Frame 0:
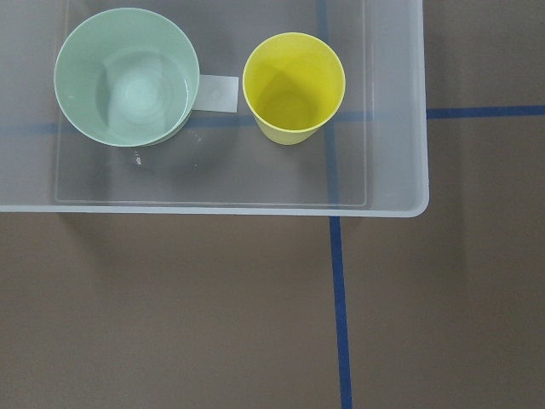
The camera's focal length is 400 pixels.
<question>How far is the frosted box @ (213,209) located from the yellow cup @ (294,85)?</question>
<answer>Estimated: 158 mm.</answer>
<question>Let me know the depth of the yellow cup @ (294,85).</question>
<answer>Close to 362 mm.</answer>
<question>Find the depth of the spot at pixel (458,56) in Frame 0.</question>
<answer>The spot at pixel (458,56) in Frame 0 sits about 387 mm away.</answer>
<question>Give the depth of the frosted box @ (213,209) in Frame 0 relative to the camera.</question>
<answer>Approximately 268 mm.</answer>
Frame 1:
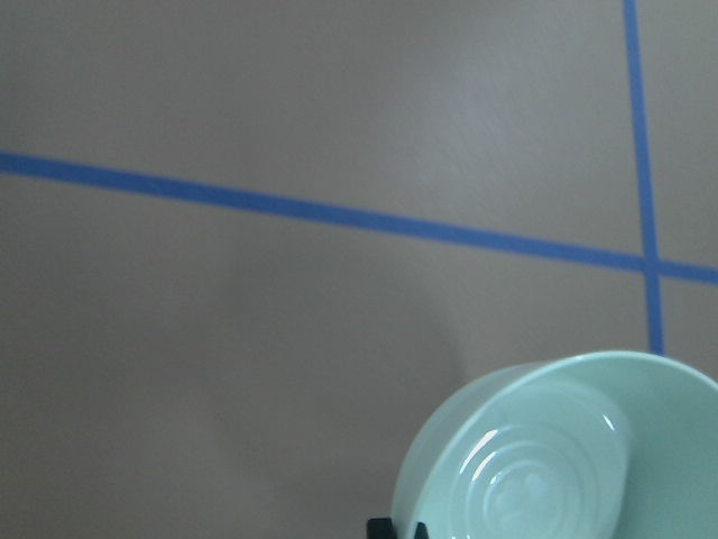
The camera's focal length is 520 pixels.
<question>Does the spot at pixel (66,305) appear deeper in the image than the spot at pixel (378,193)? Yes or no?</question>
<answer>no</answer>
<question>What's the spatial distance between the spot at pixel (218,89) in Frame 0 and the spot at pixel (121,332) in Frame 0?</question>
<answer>Approximately 241 mm.</answer>
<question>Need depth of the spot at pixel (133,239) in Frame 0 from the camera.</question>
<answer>About 363 mm.</answer>
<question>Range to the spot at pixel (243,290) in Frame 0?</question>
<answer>362 mm or so.</answer>
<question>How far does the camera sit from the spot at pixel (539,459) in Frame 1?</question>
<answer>206 mm, roughly.</answer>
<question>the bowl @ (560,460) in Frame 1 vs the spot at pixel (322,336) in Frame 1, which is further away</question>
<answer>My answer is the spot at pixel (322,336) in Frame 1.</answer>
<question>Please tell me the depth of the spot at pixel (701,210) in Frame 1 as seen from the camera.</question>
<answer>The depth is 328 mm.</answer>
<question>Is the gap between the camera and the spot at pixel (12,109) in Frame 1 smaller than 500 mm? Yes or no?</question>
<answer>yes</answer>
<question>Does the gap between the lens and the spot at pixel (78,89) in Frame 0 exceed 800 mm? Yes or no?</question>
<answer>no</answer>
